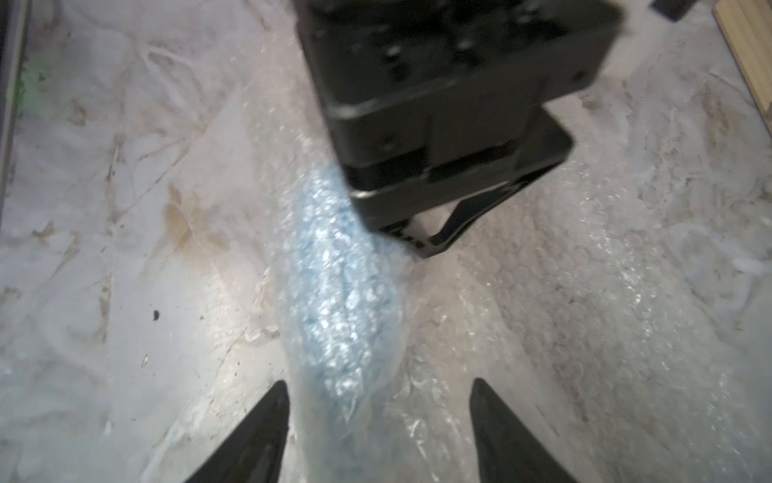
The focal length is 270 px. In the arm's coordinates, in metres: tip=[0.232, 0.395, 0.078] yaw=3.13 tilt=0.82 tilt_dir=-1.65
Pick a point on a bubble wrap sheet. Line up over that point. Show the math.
Bubble wrap sheet: at (556, 307)
Where the gripper would land: (374, 376)
Gap right in the picture ≈ 0.113 m
Gap up in the picture ≈ 0.037 m
Picture right, in the arm's axes = (cos(yaw), sin(yaw)) = (cos(3.13), sin(3.13)) = (-1.000, 0.012)
Picture up, in the arm's axes = (-sin(yaw), cos(yaw)) = (-0.012, -1.000)
Move = gap right × picture right + gap up × picture up = 0.113 × (-1.000, 0.012) + 0.037 × (-0.012, -1.000) = (-0.113, -0.036) m
New position = tip + move = (0.232, 0.395) + (-0.113, -0.036) = (0.119, 0.359) m
Length of the move = √((-0.113)² + (-0.036)²) = 0.119 m
Lined up already (within 0.02 m)? 0.119 ≥ 0.02, so no
